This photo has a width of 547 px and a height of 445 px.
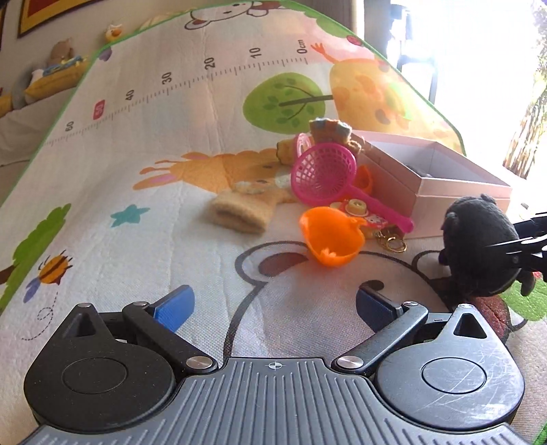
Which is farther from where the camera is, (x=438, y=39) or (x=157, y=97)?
(x=438, y=39)

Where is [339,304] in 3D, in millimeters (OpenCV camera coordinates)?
(47, 56, 173)

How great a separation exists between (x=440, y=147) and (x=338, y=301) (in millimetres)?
381

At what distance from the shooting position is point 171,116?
45.9cm

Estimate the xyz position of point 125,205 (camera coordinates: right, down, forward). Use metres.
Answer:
(-0.171, -0.024, 0.258)

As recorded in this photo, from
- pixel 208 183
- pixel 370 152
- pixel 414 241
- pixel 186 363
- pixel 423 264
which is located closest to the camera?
pixel 186 363

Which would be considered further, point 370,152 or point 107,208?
point 370,152

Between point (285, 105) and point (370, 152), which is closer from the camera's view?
point (370, 152)

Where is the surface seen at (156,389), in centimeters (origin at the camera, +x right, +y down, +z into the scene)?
(-2.8, 3.9, 4.7)

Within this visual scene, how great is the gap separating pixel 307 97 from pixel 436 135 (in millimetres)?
313

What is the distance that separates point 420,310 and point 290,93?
1.576ft

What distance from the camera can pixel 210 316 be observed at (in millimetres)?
155

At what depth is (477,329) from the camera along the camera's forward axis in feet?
0.22

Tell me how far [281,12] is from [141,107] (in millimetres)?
418

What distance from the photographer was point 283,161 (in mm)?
394

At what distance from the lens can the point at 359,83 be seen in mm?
475

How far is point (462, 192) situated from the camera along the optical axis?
0.716 ft

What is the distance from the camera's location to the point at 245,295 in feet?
0.57

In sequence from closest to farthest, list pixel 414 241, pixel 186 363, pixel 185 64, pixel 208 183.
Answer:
pixel 186 363 → pixel 414 241 → pixel 208 183 → pixel 185 64

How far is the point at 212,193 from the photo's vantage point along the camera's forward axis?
0.974 ft

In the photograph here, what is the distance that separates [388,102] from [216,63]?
385mm

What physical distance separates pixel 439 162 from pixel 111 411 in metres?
0.51

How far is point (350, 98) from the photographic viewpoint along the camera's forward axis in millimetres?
471
